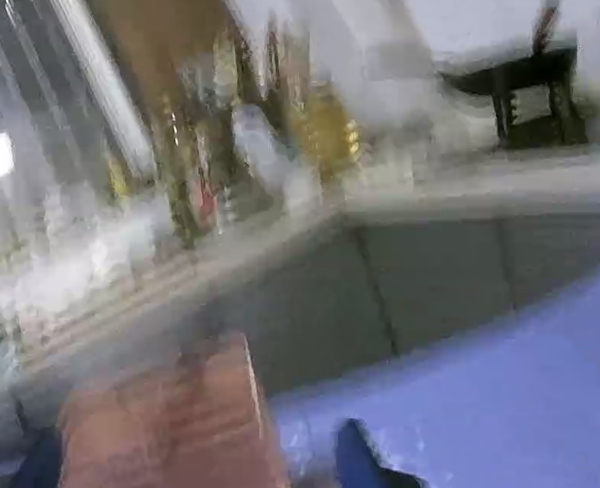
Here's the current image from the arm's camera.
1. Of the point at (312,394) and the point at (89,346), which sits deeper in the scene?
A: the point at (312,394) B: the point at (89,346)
A
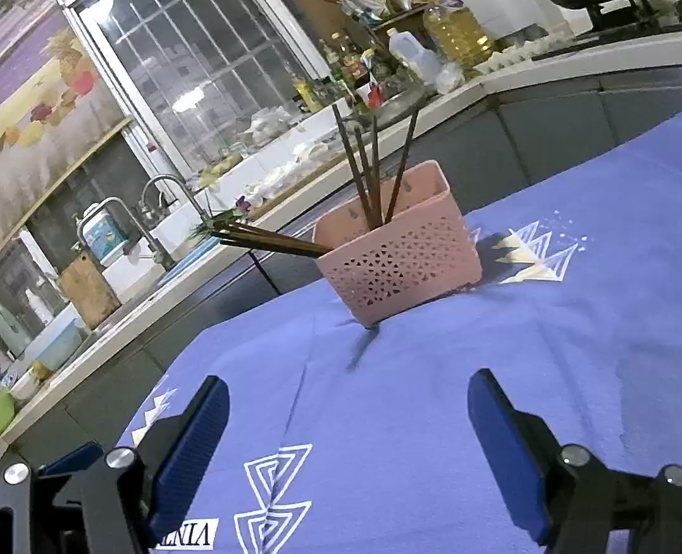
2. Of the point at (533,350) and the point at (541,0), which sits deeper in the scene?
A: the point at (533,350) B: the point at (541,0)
B
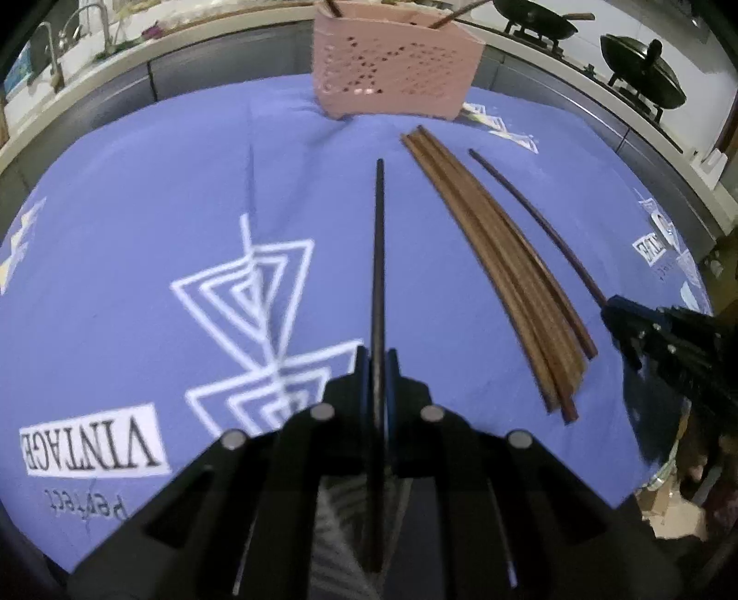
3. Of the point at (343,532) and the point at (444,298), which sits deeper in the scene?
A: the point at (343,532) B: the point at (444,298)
B
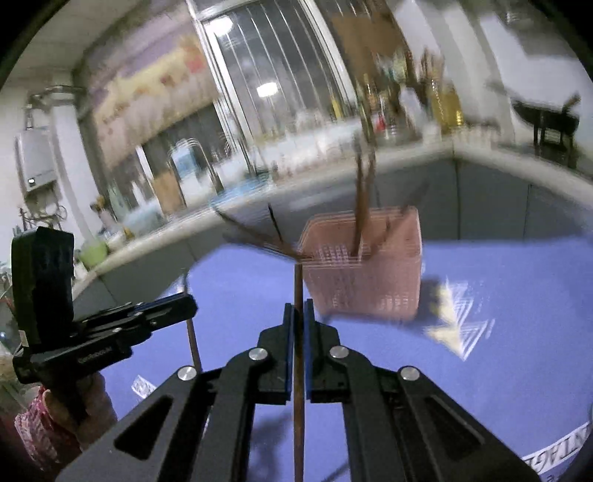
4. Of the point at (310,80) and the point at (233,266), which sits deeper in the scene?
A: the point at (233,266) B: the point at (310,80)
B
